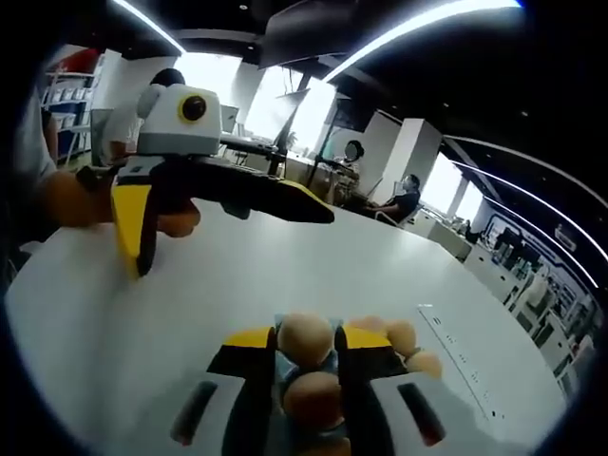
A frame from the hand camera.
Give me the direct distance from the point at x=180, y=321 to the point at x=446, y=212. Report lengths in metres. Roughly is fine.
Straight line: 6.75m.
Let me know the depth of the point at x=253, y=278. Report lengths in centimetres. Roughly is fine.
Estimated at 22cm.
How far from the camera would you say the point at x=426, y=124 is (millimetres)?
3146mm.
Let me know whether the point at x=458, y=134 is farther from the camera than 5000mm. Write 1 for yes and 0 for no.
0
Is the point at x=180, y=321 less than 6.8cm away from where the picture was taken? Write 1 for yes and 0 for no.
0
